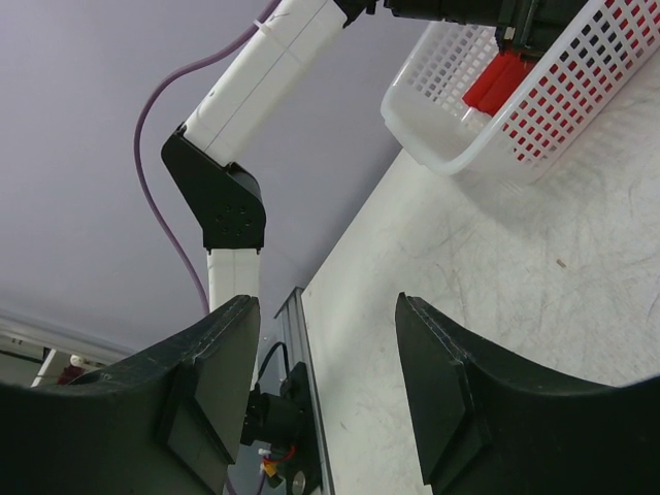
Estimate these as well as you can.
[request] Give me the range from the camera to the point at (74,200). (Unit: cm)
[reply] 66.1
[request] From the camera, how far is the point at (22,38) in cm?
[reply] 54.3
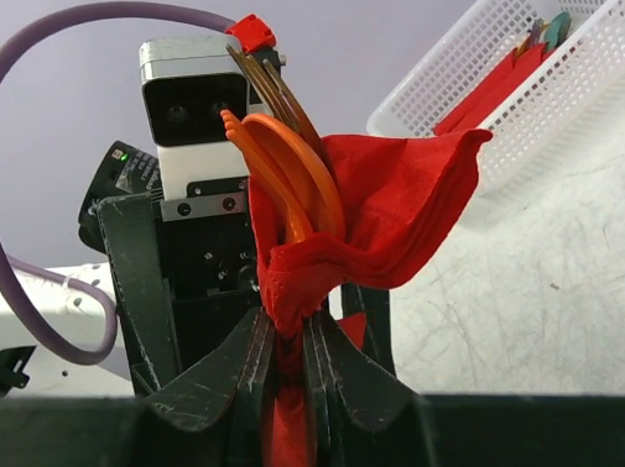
[request] Give me the range from the camera to the point at (561,41). (Unit: cm)
[reply] 70.0
[request] From the camera, how far is the point at (51,120) in cm?
[reply] 66.3
